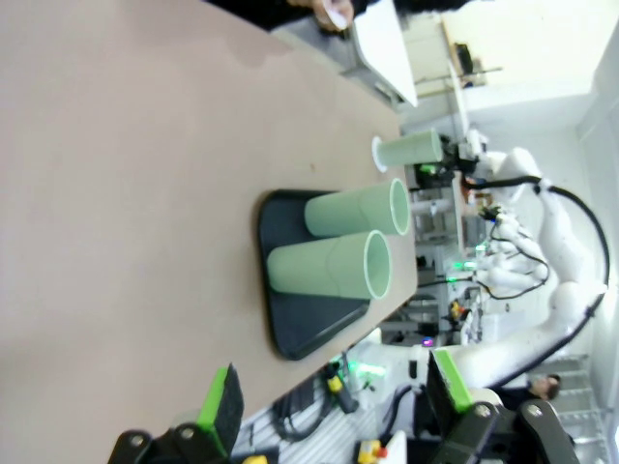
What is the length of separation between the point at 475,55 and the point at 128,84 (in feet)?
15.203

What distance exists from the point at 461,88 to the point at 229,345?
179.07 inches

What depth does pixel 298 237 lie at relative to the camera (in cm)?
57.0

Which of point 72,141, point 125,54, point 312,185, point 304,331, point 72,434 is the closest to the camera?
point 72,434

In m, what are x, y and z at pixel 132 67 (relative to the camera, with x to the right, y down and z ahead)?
(-0.210, -0.212, 0.360)

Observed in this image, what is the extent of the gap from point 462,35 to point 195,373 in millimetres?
4773

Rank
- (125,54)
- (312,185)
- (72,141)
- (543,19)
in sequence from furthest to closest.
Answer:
(543,19), (312,185), (125,54), (72,141)

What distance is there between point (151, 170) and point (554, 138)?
213.36 inches

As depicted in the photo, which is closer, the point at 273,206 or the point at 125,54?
the point at 125,54

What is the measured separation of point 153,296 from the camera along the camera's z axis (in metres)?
0.363

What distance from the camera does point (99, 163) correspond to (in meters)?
0.316

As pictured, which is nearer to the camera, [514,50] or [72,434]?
[72,434]

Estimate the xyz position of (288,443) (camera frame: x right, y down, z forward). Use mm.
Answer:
(-32, 448, 680)

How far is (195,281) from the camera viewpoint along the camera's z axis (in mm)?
428

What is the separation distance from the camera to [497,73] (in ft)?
11.919

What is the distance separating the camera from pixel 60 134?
0.272 metres

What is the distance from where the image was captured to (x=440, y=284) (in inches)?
95.81

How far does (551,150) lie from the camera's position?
4.009 m

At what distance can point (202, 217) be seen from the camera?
45.4 centimetres

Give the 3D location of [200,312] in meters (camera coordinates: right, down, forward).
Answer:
(-0.132, 0.094, 0.430)

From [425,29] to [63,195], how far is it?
485.7 centimetres

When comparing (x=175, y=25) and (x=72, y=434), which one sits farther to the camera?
(x=175, y=25)

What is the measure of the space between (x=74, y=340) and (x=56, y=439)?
99 millimetres
